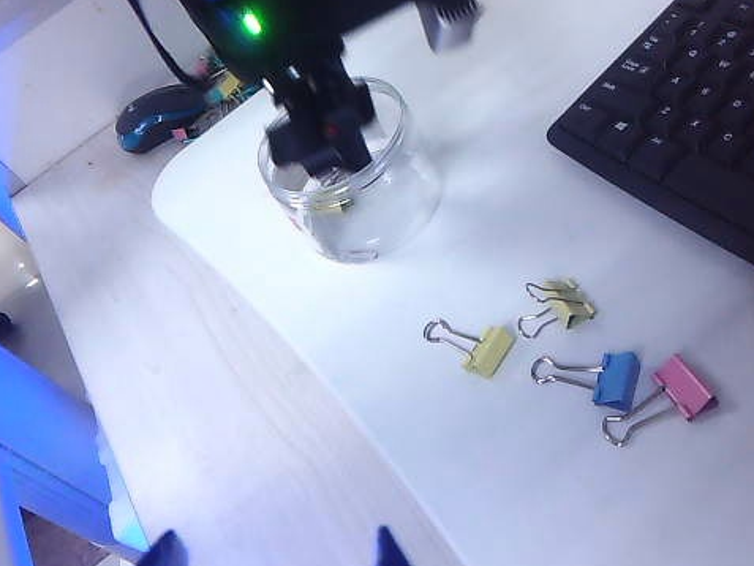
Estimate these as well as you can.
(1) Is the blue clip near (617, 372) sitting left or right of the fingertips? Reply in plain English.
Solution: In the photo, the blue clip near (617, 372) is found to the right of the gripper.
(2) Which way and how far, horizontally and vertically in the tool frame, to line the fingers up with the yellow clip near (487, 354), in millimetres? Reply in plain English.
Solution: The in-plane displacement from the gripper axis to the yellow clip near (487, 354) amounts to 75 millimetres to the right and 155 millimetres down.
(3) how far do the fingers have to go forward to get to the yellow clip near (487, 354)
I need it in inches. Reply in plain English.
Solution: The axial distance from the jaws to the yellow clip near (487, 354) is 9.0 inches.
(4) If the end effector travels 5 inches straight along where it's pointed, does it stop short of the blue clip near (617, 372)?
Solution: Yes
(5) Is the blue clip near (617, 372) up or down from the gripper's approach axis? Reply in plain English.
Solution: In the gripper's own frame, the vertical direction toward the blue clip near (617, 372) is down.
